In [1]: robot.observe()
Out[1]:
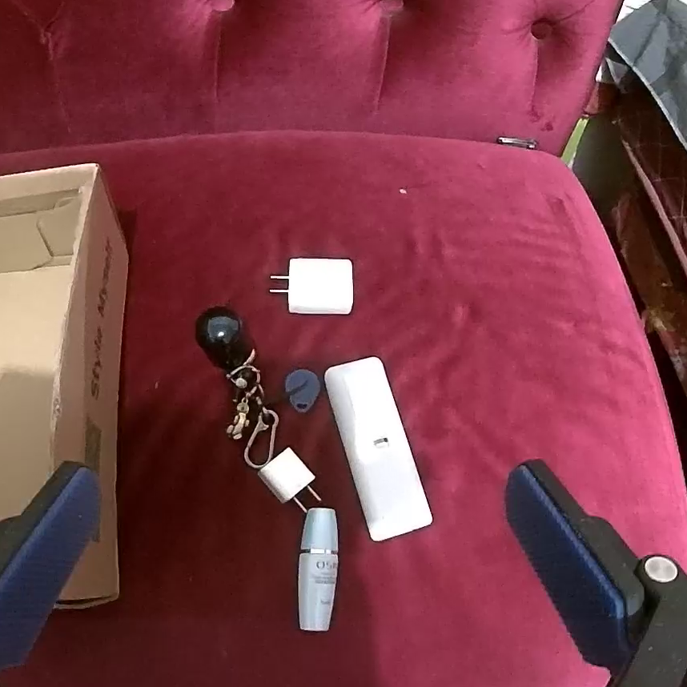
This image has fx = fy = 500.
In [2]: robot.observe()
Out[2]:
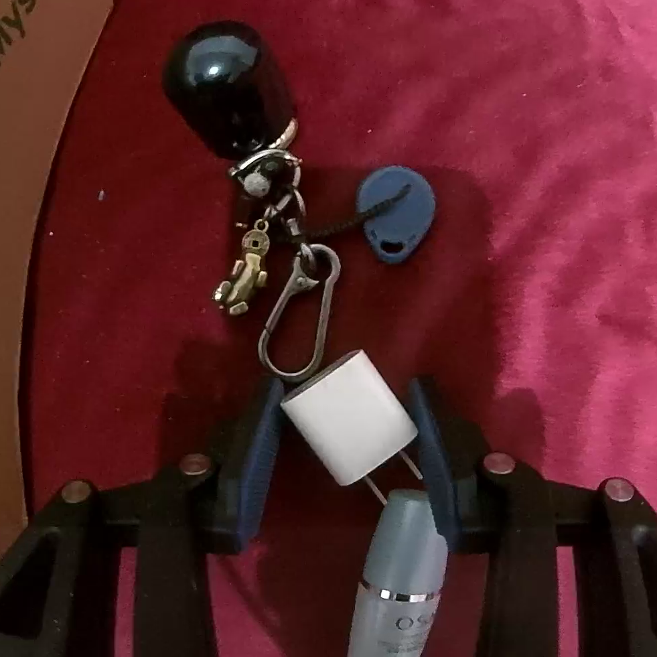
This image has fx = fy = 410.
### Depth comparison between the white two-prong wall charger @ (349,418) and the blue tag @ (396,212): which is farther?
the blue tag

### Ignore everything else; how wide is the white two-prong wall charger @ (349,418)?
2.6 cm

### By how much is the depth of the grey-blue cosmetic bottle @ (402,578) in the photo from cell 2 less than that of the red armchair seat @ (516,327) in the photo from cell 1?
31.2 cm

